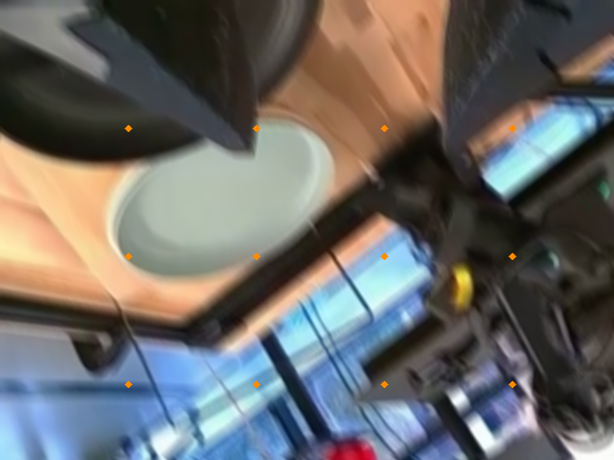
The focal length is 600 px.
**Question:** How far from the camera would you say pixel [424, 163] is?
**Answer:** 28.5 inches.

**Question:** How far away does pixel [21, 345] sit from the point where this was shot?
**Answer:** 91.0 inches.

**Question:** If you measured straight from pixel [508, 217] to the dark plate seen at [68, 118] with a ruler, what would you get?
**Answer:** 13.7 inches.

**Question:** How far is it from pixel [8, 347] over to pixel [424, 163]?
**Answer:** 79.2 inches.

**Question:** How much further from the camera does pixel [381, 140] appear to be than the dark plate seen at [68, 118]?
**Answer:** 12.6 inches.

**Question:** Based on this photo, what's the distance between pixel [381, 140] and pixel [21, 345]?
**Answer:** 79.8 inches.

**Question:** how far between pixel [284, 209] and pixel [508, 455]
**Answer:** 31.0 inches.

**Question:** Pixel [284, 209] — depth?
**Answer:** 23.4 inches.

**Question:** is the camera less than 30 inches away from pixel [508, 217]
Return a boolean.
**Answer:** True

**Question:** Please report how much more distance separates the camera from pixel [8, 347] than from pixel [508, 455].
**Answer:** 46.4 inches.

